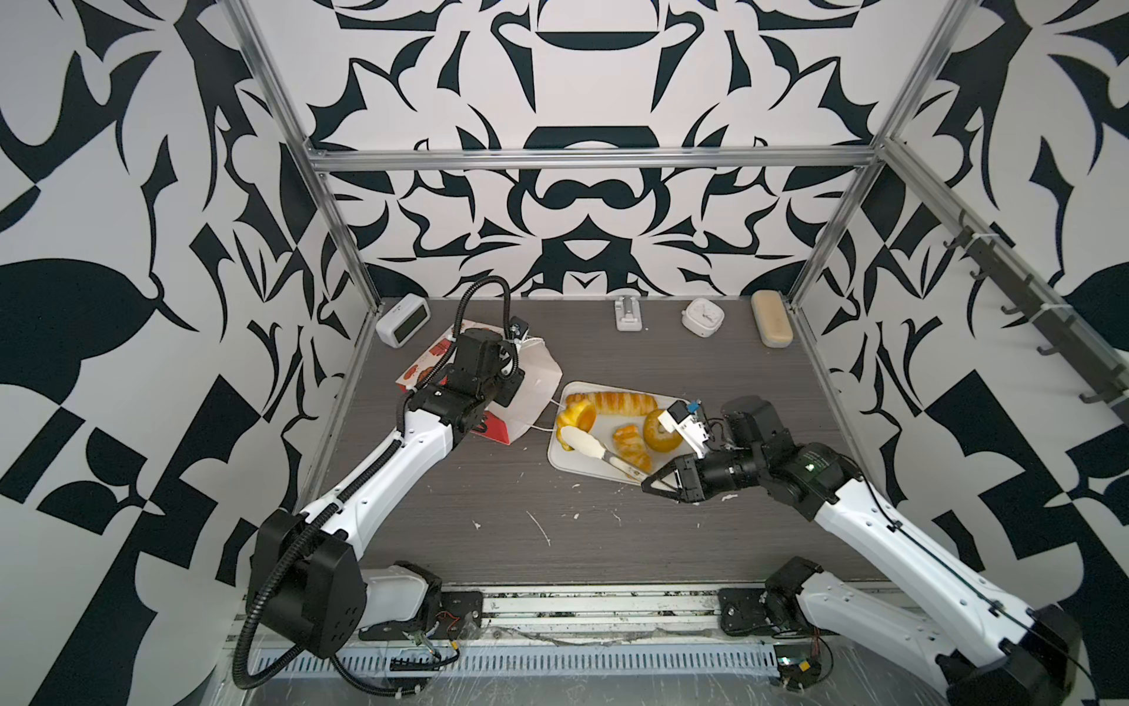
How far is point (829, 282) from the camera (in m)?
1.139
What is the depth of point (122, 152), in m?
0.565
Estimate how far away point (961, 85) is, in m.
0.768
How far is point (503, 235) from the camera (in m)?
1.126
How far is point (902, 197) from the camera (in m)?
0.884
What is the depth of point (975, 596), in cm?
42.3
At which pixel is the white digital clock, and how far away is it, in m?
(401, 325), 1.089 m
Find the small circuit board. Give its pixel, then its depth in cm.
(798, 662), 71.4 cm
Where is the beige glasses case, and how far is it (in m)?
(774, 326), 1.125 m
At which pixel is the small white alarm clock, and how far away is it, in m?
(702, 316), 1.150 m
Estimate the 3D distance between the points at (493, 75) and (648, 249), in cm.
53.9
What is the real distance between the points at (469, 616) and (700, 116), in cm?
102.5
